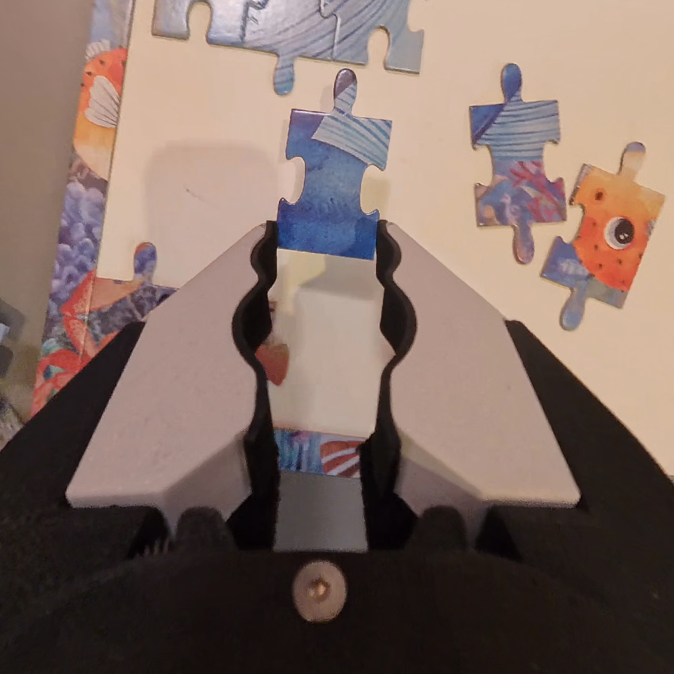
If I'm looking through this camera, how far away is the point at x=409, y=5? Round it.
Somewhere near 16 centimeters.
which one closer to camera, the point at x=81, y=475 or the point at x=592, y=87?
Looks like the point at x=81, y=475.
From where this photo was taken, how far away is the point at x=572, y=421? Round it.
The camera is 8 centimeters from the point at x=572, y=421.
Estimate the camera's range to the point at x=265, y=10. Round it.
Roughly 16 centimeters.
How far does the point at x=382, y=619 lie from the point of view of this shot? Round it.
The depth is 5 centimeters.
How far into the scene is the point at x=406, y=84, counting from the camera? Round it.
The camera is 17 centimeters from the point at x=406, y=84.
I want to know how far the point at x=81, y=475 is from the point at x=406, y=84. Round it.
Looks like 17 centimeters.
